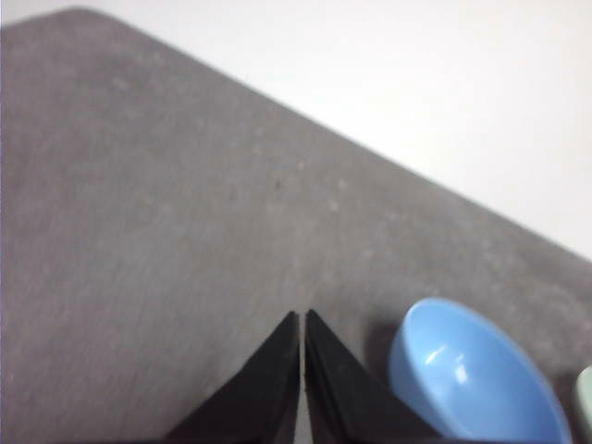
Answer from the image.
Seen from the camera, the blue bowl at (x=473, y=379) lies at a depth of 346mm.
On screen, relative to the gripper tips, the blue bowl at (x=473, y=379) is lower.
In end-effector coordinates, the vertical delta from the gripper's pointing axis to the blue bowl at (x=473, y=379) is 171mm down.
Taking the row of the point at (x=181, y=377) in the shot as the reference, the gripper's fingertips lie above it.
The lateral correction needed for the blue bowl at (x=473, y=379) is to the right.
